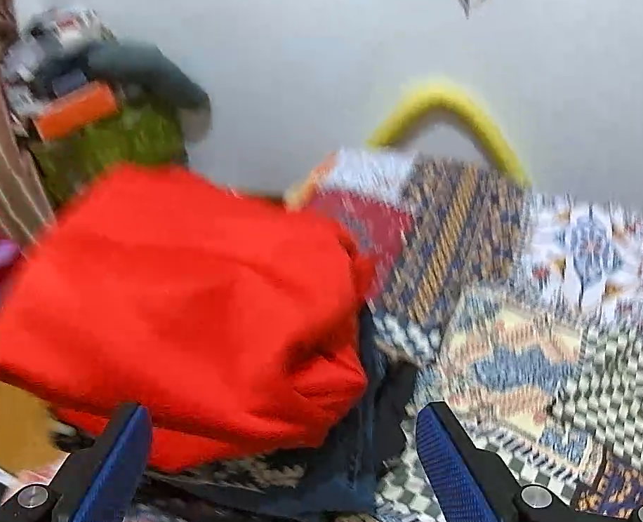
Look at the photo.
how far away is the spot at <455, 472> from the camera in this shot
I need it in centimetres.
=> 9.4 centimetres
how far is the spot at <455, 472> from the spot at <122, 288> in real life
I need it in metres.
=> 0.213 metres
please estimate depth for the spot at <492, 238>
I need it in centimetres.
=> 56.9 centimetres
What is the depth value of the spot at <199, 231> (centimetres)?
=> 27.9 centimetres
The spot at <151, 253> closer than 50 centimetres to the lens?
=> yes
